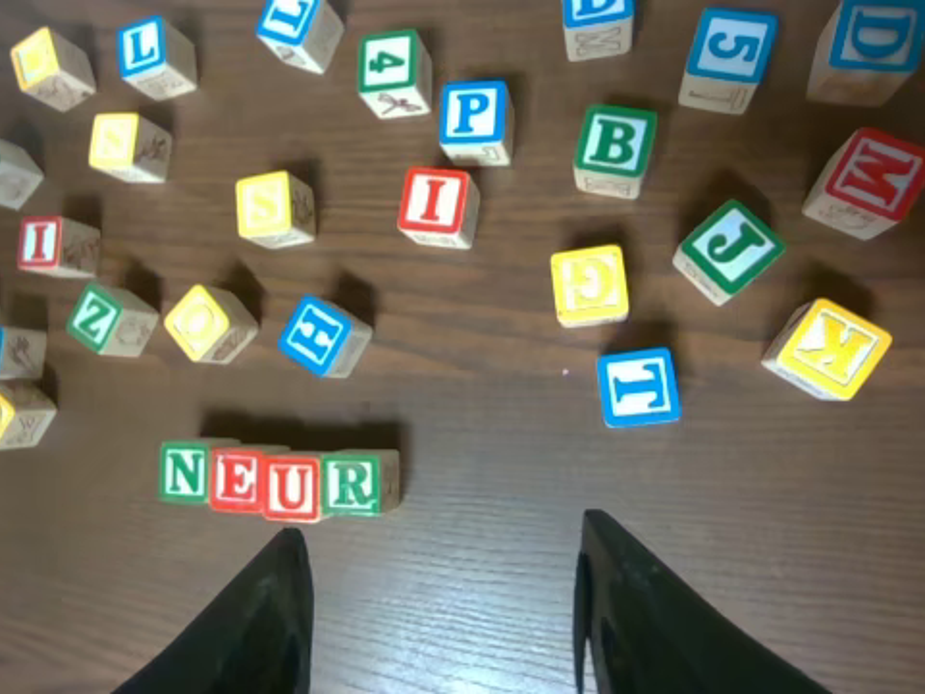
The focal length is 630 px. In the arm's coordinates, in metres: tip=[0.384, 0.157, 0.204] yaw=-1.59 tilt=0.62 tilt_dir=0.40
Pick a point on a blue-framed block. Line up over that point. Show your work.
Blue-framed block: pixel (648, 365)
Where the gripper would land: (551, 477)
Error right in the picture ≈ 0.043 m
Error up in the picture ≈ 0.050 m
Picture right, in the arm's axes = (cos(yaw), sin(yaw)) = (cos(-1.59), sin(-1.59)) = (-0.019, -1.000)
Picture up, in the arm's axes = (-sin(yaw), cos(yaw)) = (1.000, -0.019)
Move = error right * picture right + error up * picture up = 0.043 * (-0.019, -1.000) + 0.050 * (1.000, -0.019) = (0.049, -0.044) m
New position = tip + move = (0.384, 0.157) + (0.049, -0.044) = (0.433, 0.113) m
Length of the move = sqrt(0.049^2 + (-0.044)^2) = 0.066 m
Lined up to begin with (within 0.02 m)? 0.066 >= 0.02, so no
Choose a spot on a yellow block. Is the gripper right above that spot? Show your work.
Yellow block: pixel (588, 270)
Where the gripper would land: (551, 477)
Error right in the picture ≈ 0.020 m
Error up in the picture ≈ 0.090 m
Picture right, in the arm's axes = (cos(yaw), sin(yaw)) = (cos(-1.59), sin(-1.59)) = (-0.019, -1.000)
Picture up, in the arm's axes = (-sin(yaw), cos(yaw)) = (1.000, -0.019)
Move = error right * picture right + error up * picture up = 0.020 * (-0.019, -1.000) + 0.090 * (1.000, -0.019) = (0.090, -0.022) m
New position = tip + move = (0.384, 0.157) + (0.090, -0.022) = (0.474, 0.135) m
Length of the move = sqrt(0.090^2 + (-0.022)^2) = 0.093 m
Lined up (within 0.02 m)? 0.093 >= 0.02, so no
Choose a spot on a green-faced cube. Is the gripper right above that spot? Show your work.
Green-faced cube: pixel (729, 249)
Where the gripper would land: (551, 477)
Error right in the picture ≈ 0.076 m
Error up in the picture ≈ 0.096 m
Picture right, in the arm's axes = (cos(yaw), sin(yaw)) = (cos(-1.59), sin(-1.59)) = (-0.019, -1.000)
Picture up, in the arm's axes = (-sin(yaw), cos(yaw)) = (1.000, -0.019)
Move = error right * picture right + error up * picture up = 0.076 * (-0.019, -1.000) + 0.096 * (1.000, -0.019) = (0.095, -0.078) m
New position = tip + move = (0.384, 0.157) + (0.095, -0.078) = (0.479, 0.079) m
Length of the move = sqrt(0.095^2 + (-0.078)^2) = 0.123 m
Lined up (within 0.02 m)? 0.123 >= 0.02, so no
